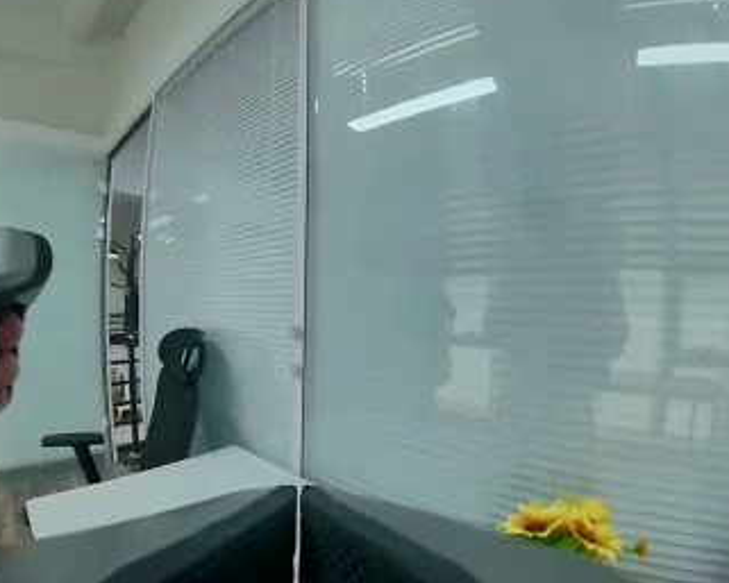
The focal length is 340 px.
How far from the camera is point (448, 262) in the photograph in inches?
25.15

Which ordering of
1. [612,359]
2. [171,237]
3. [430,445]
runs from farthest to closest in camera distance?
1. [171,237]
2. [430,445]
3. [612,359]

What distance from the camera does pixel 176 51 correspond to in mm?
1276

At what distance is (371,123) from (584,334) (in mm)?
583

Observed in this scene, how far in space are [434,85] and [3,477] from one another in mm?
2929

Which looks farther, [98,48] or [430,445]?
[98,48]

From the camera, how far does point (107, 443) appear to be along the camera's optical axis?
1833 mm

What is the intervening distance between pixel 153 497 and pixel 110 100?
2.56 metres

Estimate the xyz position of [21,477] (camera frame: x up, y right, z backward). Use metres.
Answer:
(-1.184, -2.170, -1.343)

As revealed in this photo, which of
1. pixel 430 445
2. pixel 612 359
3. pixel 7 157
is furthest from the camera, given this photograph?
pixel 7 157

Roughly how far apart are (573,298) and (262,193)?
77.7 centimetres

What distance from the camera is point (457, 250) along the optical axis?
24.77 inches

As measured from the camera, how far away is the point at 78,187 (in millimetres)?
1731

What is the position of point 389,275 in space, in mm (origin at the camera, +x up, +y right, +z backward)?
(32, 51, -705)

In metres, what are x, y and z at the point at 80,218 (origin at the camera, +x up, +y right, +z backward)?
(0.523, -1.797, -1.755)

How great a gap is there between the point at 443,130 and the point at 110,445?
264.4cm

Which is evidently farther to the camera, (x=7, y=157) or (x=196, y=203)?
(x=7, y=157)

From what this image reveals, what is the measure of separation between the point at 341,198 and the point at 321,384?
0.43 m

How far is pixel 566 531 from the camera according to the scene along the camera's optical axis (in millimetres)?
359

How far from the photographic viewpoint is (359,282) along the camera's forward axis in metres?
0.74

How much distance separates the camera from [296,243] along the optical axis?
0.83 meters

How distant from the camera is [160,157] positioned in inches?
51.94

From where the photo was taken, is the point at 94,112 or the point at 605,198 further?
the point at 94,112
